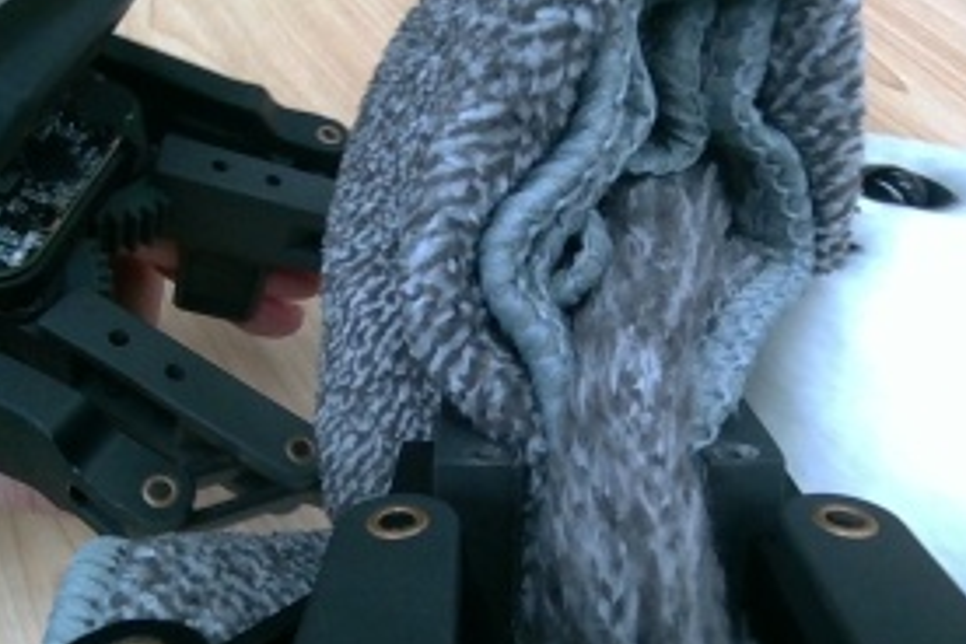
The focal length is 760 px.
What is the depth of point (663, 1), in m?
0.082
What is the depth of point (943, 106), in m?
0.222
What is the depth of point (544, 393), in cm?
8.1
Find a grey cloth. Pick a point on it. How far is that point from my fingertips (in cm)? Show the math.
Where the fingertips would meet: pixel (573, 400), depth ≈ 11.2 cm
Grey cloth: pixel (593, 194), depth ≈ 8.2 cm
Ahead = object depth - fingertip depth = 8.2 - 11.2 = -3.0 cm
Right of the fingertips ≈ 0.0 cm
Down from the fingertips ≈ -2.4 cm
Straight-line distance = √(ahead² + right² + down²) = √((-3.0)² + 0.0² + (-2.4)²) = 3.8 cm
